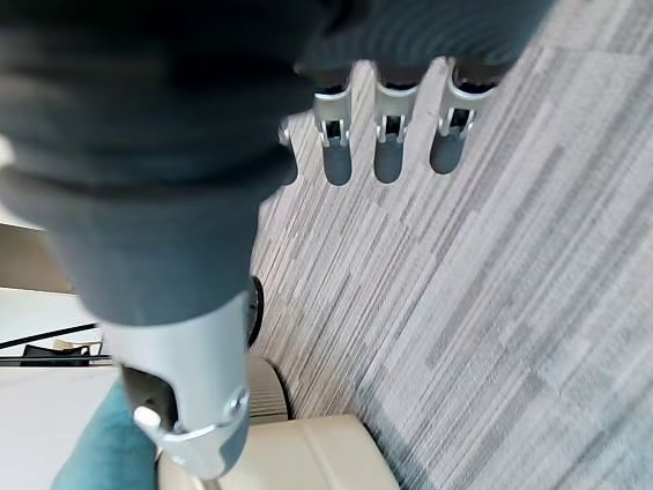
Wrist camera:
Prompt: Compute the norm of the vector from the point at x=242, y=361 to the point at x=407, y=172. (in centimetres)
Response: about 89.5 centimetres

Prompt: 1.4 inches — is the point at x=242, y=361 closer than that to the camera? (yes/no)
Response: no

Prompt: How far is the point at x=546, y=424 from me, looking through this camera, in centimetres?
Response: about 57.4 centimetres

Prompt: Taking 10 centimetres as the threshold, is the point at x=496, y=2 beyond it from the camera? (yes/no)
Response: no

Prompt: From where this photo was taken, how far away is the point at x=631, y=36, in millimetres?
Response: about 576 millimetres

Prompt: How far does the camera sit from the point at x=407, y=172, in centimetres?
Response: about 91.8 centimetres

